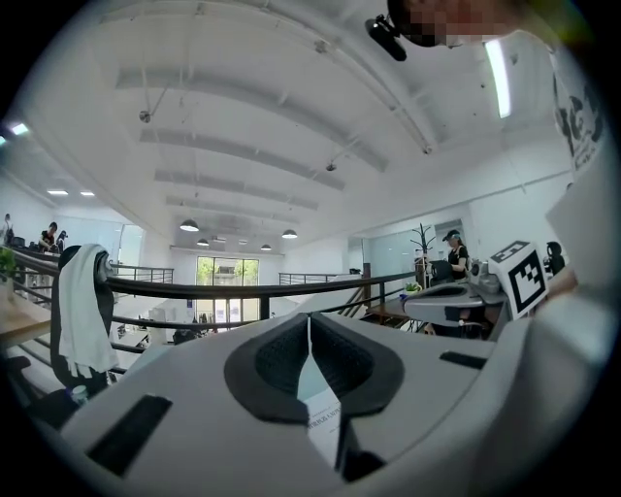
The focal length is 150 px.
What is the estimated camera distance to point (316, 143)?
288.3cm

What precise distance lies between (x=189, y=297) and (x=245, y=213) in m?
5.333

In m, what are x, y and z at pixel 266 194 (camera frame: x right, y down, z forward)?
(-1.467, -1.732, 4.728)

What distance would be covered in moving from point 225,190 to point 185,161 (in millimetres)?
1428

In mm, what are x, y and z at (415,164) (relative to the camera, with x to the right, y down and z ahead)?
(2655, -2022, 2902)

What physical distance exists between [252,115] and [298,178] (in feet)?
7.250

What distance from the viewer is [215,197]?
440.4 cm

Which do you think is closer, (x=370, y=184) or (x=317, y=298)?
(x=317, y=298)

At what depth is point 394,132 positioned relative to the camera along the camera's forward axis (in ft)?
7.491

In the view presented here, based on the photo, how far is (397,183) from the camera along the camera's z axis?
10.974 feet

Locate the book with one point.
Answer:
[324, 418]

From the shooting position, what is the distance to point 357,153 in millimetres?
2907

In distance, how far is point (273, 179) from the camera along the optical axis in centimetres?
410.2

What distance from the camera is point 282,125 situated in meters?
2.395

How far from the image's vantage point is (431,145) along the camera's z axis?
7.044 ft

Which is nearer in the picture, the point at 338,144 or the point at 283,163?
the point at 338,144

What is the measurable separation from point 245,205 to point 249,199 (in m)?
0.501

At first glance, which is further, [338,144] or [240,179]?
[240,179]
